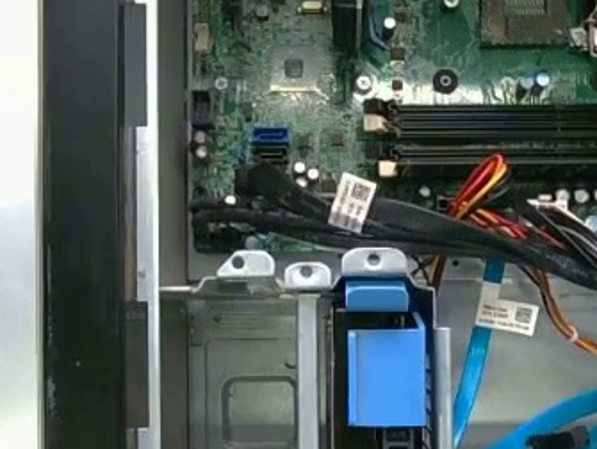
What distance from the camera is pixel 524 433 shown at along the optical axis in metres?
0.23

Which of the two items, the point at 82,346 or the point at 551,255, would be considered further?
the point at 551,255

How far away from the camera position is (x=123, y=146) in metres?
0.18

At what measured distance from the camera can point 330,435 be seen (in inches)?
7.51

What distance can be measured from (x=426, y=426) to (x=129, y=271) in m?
0.09

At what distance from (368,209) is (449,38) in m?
0.13

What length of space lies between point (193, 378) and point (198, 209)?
8.6cm

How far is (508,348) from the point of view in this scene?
13.30 inches

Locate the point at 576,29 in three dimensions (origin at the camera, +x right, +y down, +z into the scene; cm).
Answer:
(13.2, -9.3, 33.7)

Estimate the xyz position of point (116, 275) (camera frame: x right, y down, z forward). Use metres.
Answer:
(-0.044, 0.013, 0.176)

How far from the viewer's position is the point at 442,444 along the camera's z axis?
192 mm

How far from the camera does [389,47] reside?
0.34m

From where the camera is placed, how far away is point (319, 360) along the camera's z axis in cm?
19.3

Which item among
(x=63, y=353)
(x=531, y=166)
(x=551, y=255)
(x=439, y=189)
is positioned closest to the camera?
(x=63, y=353)

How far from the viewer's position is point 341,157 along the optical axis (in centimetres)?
33.6

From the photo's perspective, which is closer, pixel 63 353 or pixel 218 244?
pixel 63 353

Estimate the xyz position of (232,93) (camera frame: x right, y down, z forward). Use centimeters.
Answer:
(-3.0, -6.1, 34.1)

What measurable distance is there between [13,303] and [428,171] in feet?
0.70

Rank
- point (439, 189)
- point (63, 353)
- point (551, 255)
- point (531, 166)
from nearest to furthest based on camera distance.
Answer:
point (63, 353), point (551, 255), point (531, 166), point (439, 189)

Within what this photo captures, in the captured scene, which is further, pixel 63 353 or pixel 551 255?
pixel 551 255

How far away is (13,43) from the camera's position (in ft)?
1.21

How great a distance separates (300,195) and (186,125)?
0.281ft
